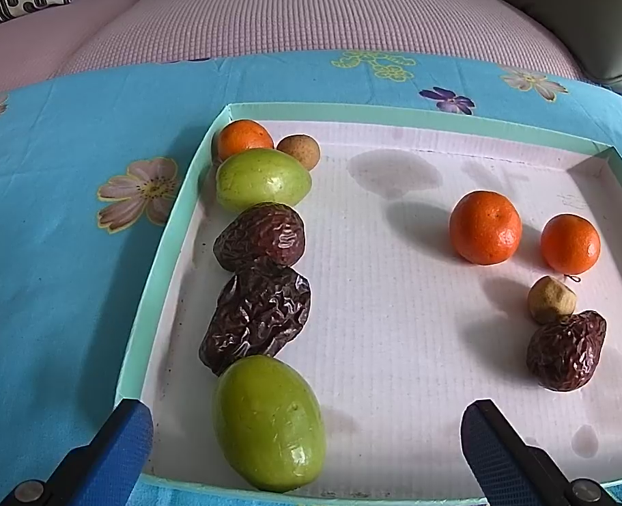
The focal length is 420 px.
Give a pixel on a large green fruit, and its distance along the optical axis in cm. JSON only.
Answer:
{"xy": [270, 422], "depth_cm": 12.8}

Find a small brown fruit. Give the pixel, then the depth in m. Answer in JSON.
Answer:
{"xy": [299, 150], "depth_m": 0.243}

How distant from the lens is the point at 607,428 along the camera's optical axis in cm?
15.3

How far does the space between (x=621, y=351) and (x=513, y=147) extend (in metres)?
0.160

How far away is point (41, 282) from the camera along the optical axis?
0.209 m

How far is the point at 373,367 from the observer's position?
178 millimetres

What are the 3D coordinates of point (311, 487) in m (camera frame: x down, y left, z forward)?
(0.091, 0.000, 0.146)

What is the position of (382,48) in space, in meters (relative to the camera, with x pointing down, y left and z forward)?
(-0.237, -0.082, 0.439)

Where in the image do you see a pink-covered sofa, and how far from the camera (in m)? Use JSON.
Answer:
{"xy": [306, 18], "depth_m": 0.462}

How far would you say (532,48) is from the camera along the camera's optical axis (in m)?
0.463

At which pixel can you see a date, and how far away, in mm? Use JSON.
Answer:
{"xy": [565, 349], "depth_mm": 151}

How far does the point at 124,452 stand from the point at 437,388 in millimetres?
133

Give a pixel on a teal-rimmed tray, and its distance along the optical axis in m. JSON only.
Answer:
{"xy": [162, 271], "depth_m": 0.186}

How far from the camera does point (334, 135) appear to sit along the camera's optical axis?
27.8cm

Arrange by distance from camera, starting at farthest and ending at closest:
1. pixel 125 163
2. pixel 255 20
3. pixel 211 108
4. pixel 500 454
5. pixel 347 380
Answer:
pixel 255 20 → pixel 211 108 → pixel 125 163 → pixel 347 380 → pixel 500 454

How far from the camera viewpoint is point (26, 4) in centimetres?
63.1

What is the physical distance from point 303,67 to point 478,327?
0.288 m

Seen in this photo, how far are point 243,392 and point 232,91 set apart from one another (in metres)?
0.278

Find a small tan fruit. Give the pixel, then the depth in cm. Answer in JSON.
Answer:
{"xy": [551, 299], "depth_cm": 17.7}

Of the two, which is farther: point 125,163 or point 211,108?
point 211,108

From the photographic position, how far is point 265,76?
0.353 metres

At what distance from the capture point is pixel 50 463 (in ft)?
0.470

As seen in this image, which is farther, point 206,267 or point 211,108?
point 211,108
